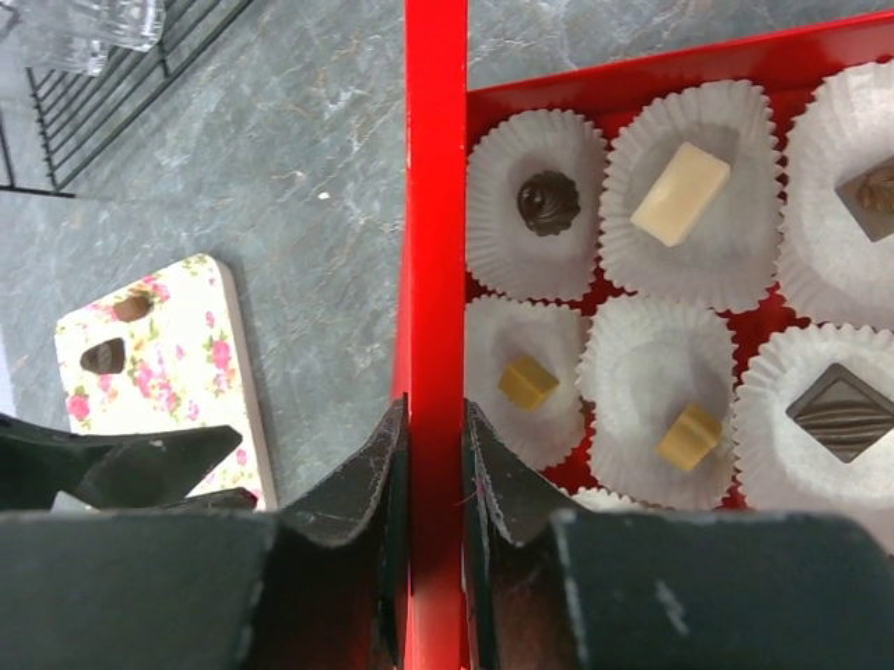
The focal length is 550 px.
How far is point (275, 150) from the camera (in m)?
0.366
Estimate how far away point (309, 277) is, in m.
0.360
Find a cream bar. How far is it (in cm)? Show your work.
Location: (679, 193)
Endpoints: (658, 178), (704, 210)
Apparent size = √((704 − 658)² + (210 − 178)²) = 56 px
Real size ≈ 2.1 cm
Depth = focal length × real size / apparent size = 550 × 2.1 / 56 = 20.6 cm
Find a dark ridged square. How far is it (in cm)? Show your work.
Location: (838, 412)
Endpoints: (820, 442), (868, 385)
Apparent size = √((868 − 820)² + (442 − 385)²) = 75 px
Real size ≈ 2.6 cm
Depth = focal length × real size / apparent size = 550 × 2.6 / 75 = 19.1 cm
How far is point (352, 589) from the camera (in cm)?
5.0
